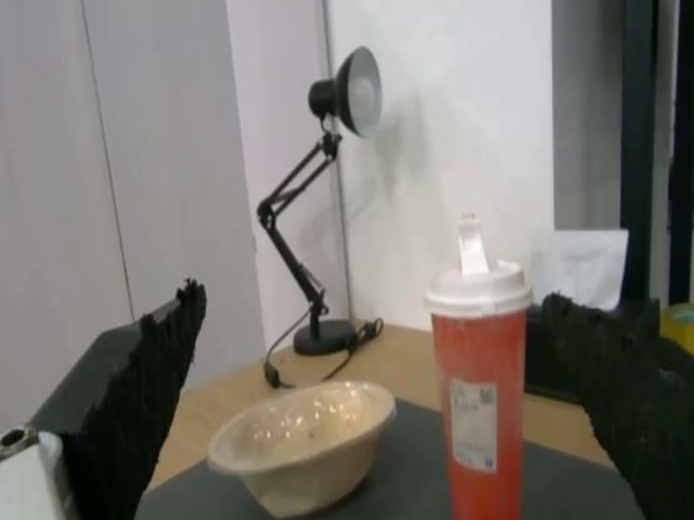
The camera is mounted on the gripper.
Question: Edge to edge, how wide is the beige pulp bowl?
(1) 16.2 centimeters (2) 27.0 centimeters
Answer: (1)

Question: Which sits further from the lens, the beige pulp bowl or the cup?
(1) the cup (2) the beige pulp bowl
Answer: (2)

